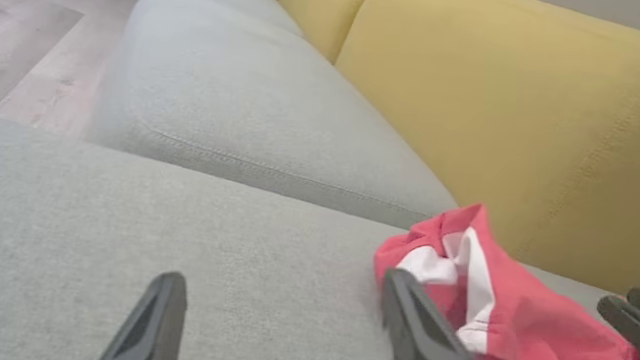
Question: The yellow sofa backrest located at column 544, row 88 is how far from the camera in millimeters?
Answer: approx. 825 millimetres

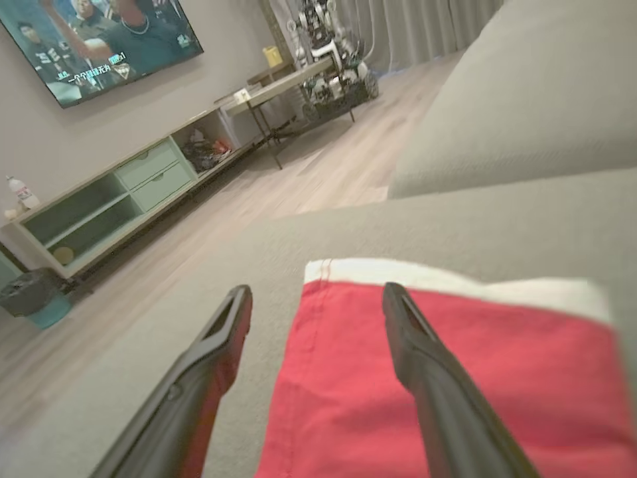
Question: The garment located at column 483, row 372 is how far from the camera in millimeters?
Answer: approx. 138 millimetres

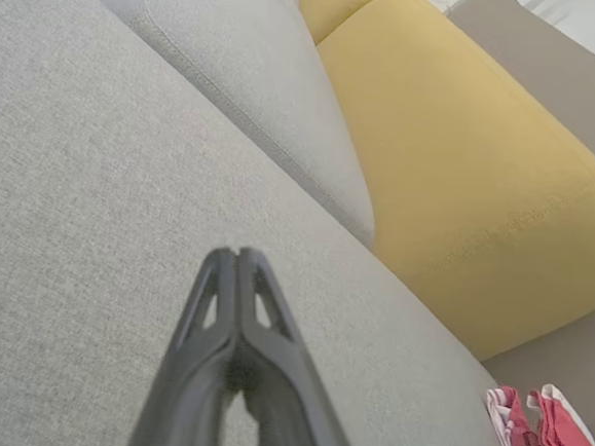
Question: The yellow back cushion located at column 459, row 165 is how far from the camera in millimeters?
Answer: approx. 934 millimetres

